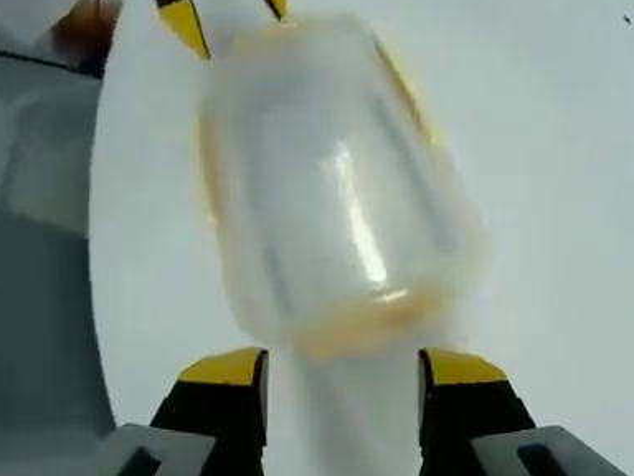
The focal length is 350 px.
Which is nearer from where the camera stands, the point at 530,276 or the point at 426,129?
the point at 530,276

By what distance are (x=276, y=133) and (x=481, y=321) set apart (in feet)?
0.640

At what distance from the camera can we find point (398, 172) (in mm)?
225

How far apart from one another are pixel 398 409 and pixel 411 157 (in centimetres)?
16.1

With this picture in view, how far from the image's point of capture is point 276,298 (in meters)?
0.220

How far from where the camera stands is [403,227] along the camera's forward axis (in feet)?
0.701

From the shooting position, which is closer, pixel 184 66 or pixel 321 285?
pixel 321 285

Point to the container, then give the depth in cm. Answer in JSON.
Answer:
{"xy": [334, 184], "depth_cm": 23.3}

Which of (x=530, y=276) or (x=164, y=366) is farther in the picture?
(x=164, y=366)

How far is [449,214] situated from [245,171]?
5.84 inches

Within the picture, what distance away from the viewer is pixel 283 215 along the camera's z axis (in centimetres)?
23.5

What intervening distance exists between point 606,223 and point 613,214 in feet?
0.035

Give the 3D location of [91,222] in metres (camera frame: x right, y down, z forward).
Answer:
(-0.212, -0.007, 0.280)

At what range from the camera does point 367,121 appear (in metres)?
0.242

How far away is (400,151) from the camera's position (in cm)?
22.9

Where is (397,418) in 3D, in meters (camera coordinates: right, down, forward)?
(0.044, 0.107, 0.182)

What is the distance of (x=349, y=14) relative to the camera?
282mm

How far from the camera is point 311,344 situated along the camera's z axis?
0.207 metres
